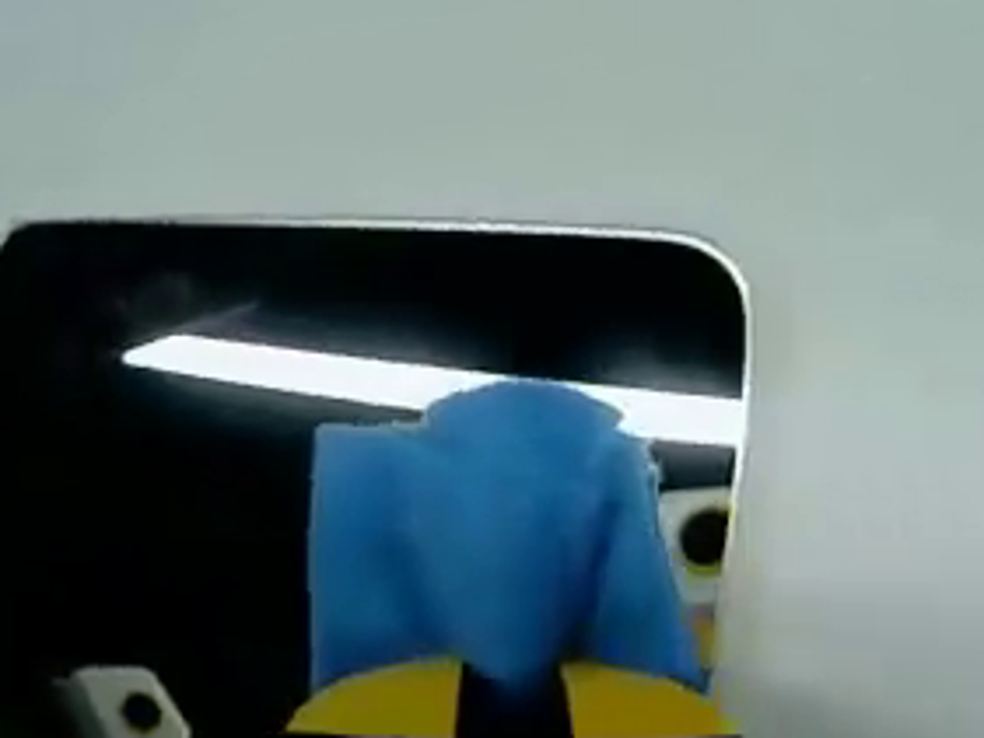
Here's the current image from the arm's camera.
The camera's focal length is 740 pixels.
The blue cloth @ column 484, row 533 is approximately 59 mm in width.
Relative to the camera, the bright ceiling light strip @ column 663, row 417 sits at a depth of 133 mm.
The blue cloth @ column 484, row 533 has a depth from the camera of 109 mm.
